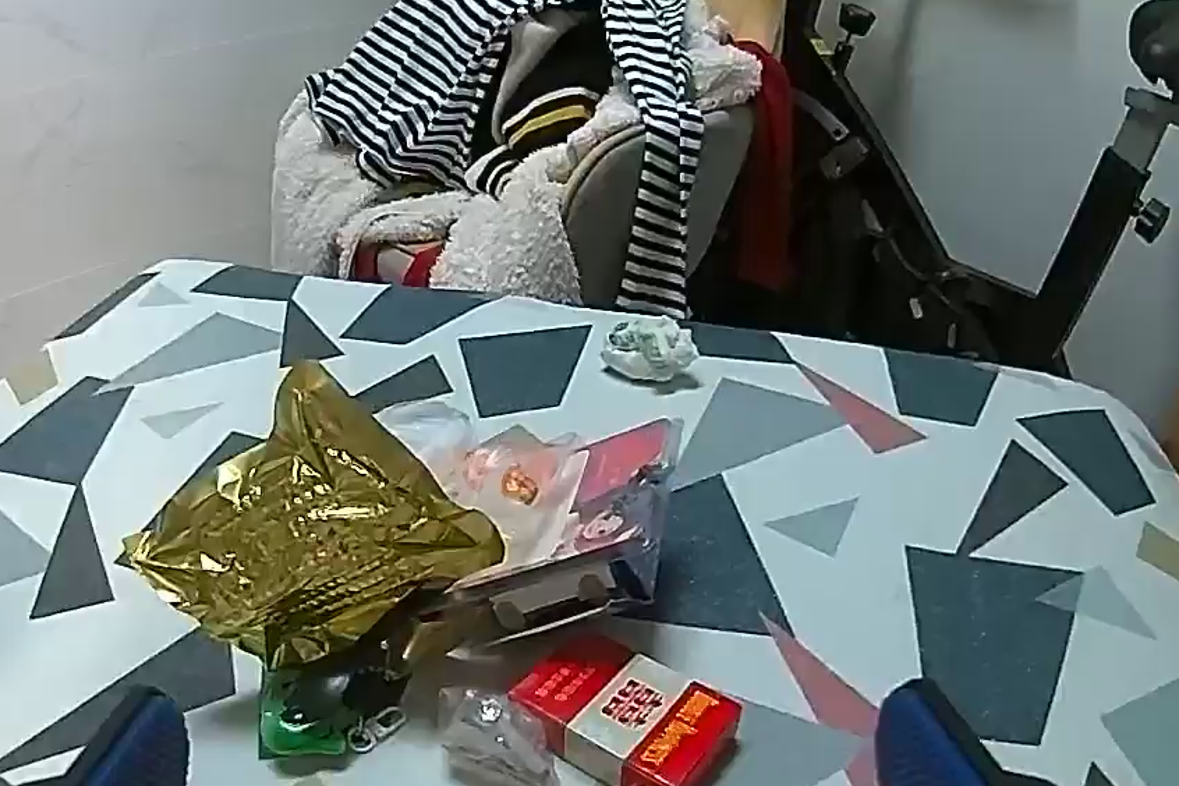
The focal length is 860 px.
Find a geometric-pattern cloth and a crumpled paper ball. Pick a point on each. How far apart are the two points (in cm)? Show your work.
Geometric-pattern cloth: at (1023, 623), depth ≈ 41.2 cm
Crumpled paper ball: at (650, 351), depth ≈ 61.6 cm
Gap in the image plane ≈ 25.1 cm
Depth gap = 61.6 − 41.2 = 20.4 cm
Distance = √(gap in the image plane² + depth gap²) = √(25.1² + 20.4²) = 32.3 cm
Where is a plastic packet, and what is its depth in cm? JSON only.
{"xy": [605, 484], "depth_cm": 41.4}
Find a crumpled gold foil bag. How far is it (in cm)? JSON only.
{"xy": [312, 526], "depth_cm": 33.9}
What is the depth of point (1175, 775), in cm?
31.5
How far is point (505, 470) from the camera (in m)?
0.398
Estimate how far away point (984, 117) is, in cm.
119.3
